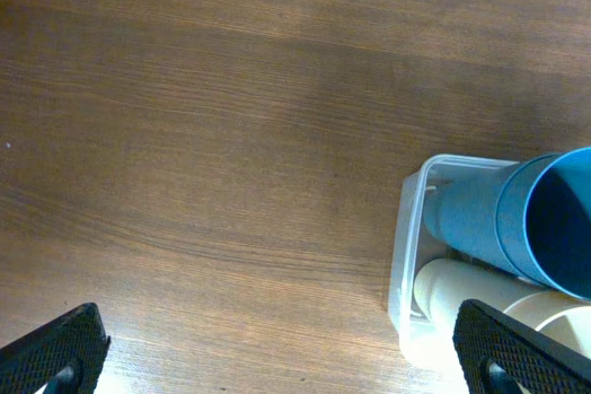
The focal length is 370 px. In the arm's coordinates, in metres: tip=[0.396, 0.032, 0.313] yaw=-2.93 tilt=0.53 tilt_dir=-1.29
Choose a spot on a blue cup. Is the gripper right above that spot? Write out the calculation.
Blue cup: pixel (543, 217)
Spot straight below the gripper: (294, 242)
Offset right in the picture ~ 0.197 m
Offset up in the picture ~ 0.029 m
Picture right, in the arm's axes = (cos(yaw), sin(yaw)) = (cos(-2.93), sin(-2.93)) = (-0.978, -0.210)
Picture up, in the arm's axes = (-sin(yaw), cos(yaw)) = (0.210, -0.978)
Move = offset right * picture right + offset up * picture up = 0.197 * (-0.978, -0.210) + 0.029 * (0.210, -0.978) = (-0.187, -0.070) m
Goal = tip + move = (0.396, 0.032) + (-0.187, -0.070) = (0.209, -0.038) m
Distance to move = sqrt((-0.187)**2 + (-0.070)**2) = 0.200 m
Lined up (within 0.02 m)? 0.200 >= 0.02, so no
